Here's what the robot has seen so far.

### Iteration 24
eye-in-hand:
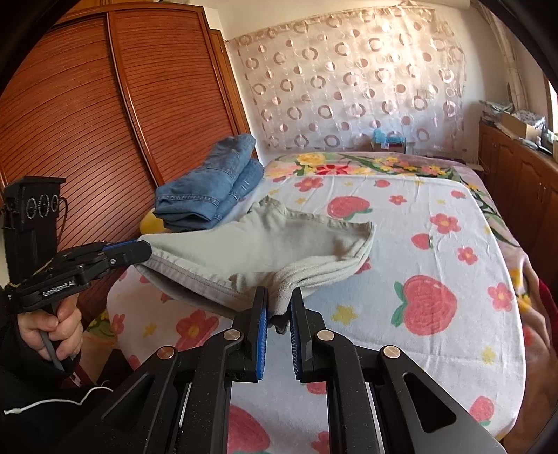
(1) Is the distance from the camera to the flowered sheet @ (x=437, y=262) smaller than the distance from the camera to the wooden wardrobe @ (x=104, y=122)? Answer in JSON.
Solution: {"result": true}
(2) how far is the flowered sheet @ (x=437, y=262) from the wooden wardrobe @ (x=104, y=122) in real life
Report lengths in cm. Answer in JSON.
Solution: {"result_cm": 107.0}

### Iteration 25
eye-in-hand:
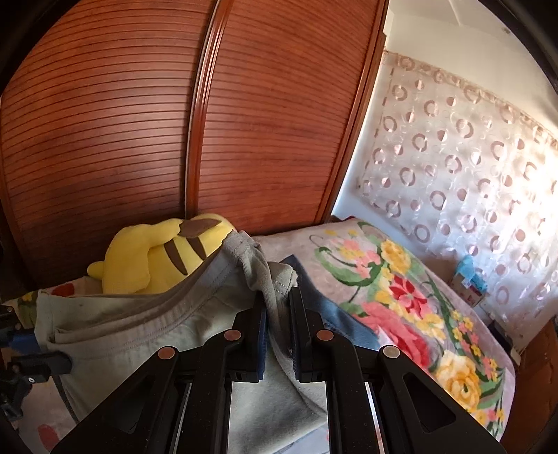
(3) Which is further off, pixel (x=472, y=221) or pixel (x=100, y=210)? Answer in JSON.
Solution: {"result": "pixel (x=472, y=221)"}
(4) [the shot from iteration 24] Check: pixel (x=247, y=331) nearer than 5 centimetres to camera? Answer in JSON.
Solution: {"result": false}
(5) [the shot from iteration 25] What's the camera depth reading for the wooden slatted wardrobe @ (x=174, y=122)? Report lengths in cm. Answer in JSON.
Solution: {"result_cm": 54.5}
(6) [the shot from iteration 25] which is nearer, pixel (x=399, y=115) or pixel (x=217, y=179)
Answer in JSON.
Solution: {"result": "pixel (x=217, y=179)"}
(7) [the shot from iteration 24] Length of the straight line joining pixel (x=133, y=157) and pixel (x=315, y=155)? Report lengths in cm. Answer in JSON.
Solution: {"result_cm": 123.1}
